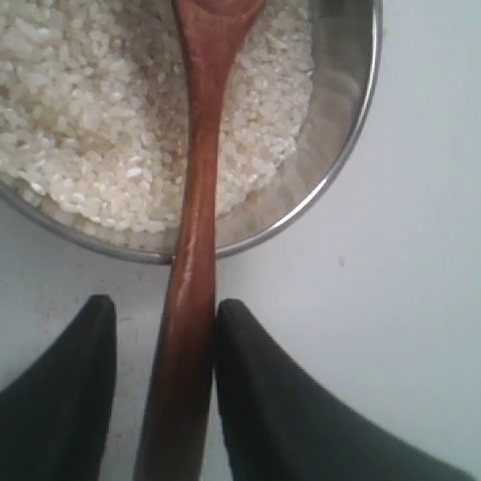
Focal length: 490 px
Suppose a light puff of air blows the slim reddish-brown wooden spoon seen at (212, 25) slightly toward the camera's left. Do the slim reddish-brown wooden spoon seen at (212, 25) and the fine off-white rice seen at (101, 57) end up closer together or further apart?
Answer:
Closer together.
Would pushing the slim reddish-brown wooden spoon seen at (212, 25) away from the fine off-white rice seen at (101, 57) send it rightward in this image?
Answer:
Yes.
